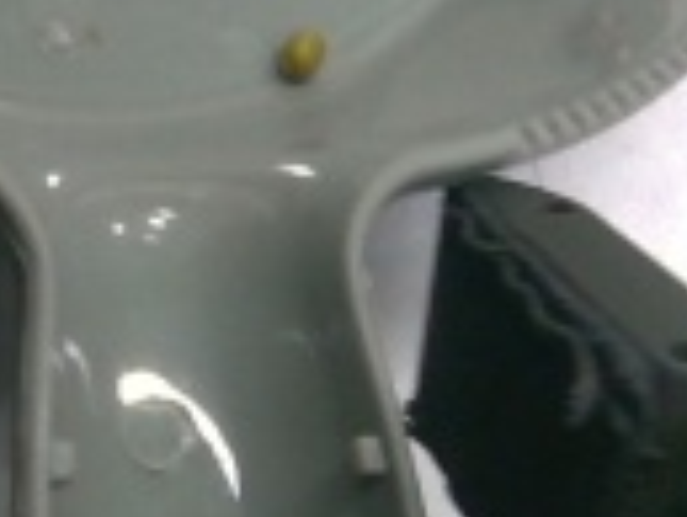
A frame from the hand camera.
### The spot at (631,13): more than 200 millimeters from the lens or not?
No.

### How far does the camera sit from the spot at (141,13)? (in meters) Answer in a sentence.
The z-distance from the camera to the spot at (141,13) is 0.120 meters.

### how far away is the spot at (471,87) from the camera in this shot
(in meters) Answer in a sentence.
From where the picture was taken, the spot at (471,87) is about 0.114 meters away.

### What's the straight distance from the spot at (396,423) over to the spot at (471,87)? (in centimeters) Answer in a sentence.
The straight-line distance between the spot at (396,423) and the spot at (471,87) is 4.0 centimeters.

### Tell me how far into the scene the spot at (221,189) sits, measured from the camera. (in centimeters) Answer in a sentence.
Measured from the camera, the spot at (221,189) is 9.7 centimeters away.

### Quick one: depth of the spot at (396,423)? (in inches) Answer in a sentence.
The distance from the camera to the spot at (396,423) is 3.4 inches.

